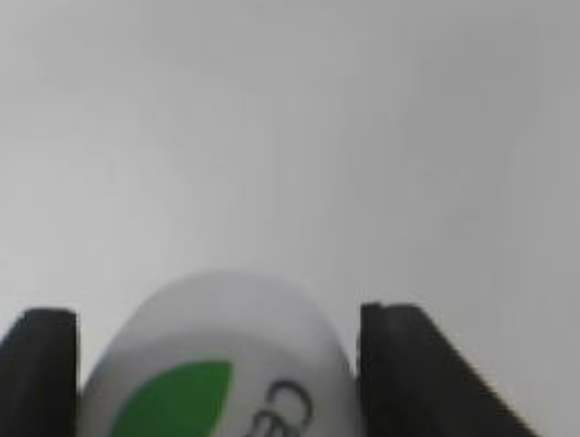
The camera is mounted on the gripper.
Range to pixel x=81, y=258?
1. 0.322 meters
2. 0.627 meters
1. 0.322 meters
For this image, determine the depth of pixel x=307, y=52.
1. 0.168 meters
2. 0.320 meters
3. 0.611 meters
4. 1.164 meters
2. 0.320 meters
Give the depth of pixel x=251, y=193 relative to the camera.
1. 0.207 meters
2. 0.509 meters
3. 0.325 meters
3. 0.325 meters
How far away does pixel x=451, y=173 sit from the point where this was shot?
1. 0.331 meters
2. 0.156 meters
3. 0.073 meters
1. 0.331 meters
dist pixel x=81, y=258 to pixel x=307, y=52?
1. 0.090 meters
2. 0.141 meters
1. 0.090 meters
